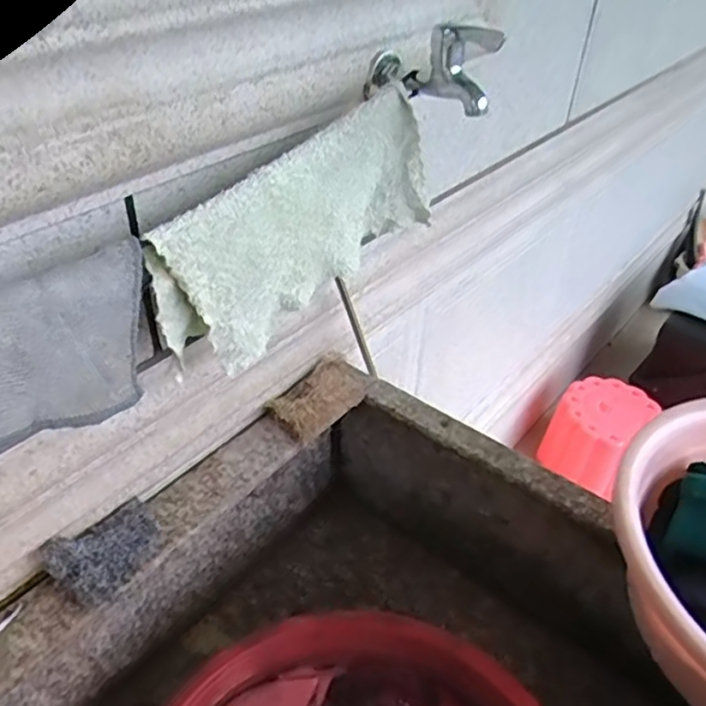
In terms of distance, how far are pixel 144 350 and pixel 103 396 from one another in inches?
4.50

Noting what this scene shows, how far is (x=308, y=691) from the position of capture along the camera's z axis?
0.616 m

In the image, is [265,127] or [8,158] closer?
[8,158]

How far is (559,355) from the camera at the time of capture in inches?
63.16

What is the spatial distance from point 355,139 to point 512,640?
57.1 cm

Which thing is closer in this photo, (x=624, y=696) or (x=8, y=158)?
(x=8, y=158)

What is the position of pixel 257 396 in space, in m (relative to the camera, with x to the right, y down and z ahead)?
(-0.101, 0.046, 0.695)

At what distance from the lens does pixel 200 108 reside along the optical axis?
46.9cm

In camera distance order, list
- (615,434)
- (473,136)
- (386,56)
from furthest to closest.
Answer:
1. (615,434)
2. (473,136)
3. (386,56)

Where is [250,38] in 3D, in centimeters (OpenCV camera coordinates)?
(-7.5, -23.0, 48.4)

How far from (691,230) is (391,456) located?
1.592 meters

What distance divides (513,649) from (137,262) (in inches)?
23.44

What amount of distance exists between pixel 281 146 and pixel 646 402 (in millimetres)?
1248

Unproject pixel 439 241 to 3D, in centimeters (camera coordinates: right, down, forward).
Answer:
(11.1, -14.3, 84.2)

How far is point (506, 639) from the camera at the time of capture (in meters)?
0.751

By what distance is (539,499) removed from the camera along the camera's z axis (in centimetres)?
65.9

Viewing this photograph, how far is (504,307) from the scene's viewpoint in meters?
1.299

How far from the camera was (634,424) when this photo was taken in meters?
1.463

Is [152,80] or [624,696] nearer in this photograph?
[152,80]

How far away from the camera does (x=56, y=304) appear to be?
39.3 cm

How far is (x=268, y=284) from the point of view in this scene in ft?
1.782

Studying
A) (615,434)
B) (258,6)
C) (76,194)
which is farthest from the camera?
(615,434)

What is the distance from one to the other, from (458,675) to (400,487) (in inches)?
9.98
